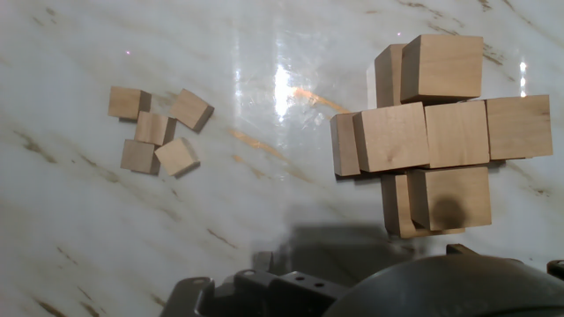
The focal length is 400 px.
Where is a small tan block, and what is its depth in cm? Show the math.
Position in the image: (190, 109)
Endpoints: (176, 100), (206, 120)
Apparent size = sqrt((206 - 176)**2 + (120 - 100)**2) = 36 px
Real size ~ 3.5 cm
Depth = focal length * real size / apparent size = 400 * 3.5 / 36 = 38.9 cm
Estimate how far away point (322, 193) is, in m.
0.428
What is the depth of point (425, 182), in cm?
32.4
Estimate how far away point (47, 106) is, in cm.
42.6
